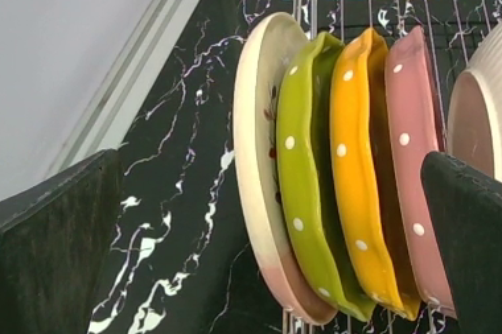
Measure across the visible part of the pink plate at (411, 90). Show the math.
Real size: about 16.0 cm
Edges: (405, 36), (435, 303)
Size in the image = sqrt((435 - 405)^2 + (303 - 36)^2) = 269 px
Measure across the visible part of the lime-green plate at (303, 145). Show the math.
Real size: about 15.2 cm
Edges: (302, 47), (334, 306)
Size in the image = sqrt((334 - 302)^2 + (306 - 47)^2) = 261 px
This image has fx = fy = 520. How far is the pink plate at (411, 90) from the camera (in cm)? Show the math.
Distance = focal length * real size / size in the image = 520 * 16.0 / 269 = 30.9 cm
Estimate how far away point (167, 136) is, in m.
0.51
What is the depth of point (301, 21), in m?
0.58
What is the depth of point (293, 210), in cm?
27.8
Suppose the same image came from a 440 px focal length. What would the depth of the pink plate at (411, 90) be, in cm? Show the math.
Distance = focal length * real size / size in the image = 440 * 16.0 / 269 = 26.2 cm
